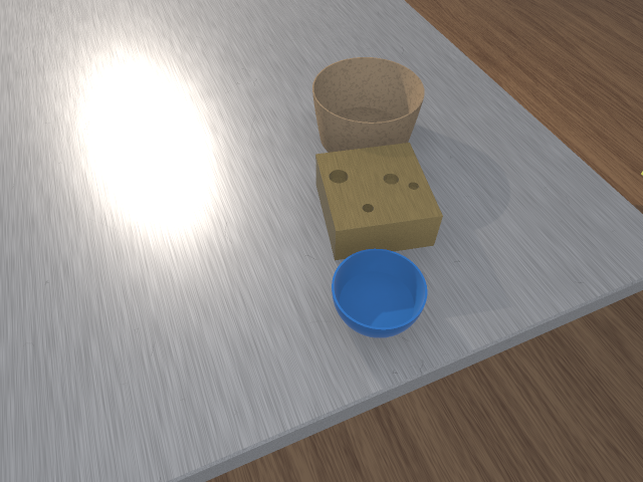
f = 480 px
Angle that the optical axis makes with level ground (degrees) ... 52
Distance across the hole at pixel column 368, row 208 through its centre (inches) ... 0.4
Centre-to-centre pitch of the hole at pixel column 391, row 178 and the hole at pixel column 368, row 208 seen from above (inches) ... 1.6
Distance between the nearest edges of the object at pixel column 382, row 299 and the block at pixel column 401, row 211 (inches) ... 0.6
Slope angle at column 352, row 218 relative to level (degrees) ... 0
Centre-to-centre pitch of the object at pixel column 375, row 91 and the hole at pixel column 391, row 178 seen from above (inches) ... 4.2
